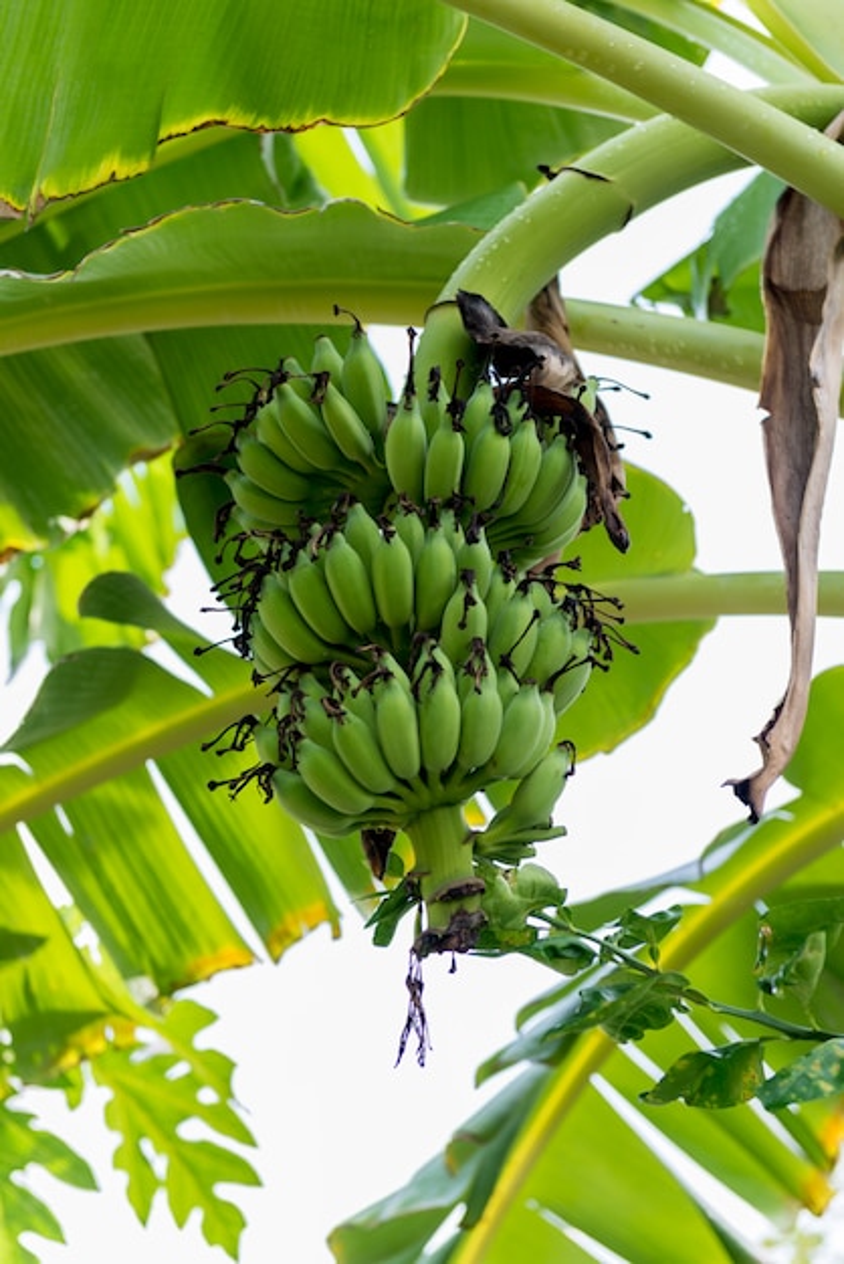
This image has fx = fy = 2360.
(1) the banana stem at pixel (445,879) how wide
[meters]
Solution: 0.04 m
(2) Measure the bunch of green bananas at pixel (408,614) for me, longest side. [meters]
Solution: 0.50 m
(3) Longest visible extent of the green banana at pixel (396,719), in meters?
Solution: 0.10 m
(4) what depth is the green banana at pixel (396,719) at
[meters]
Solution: 1.79 m
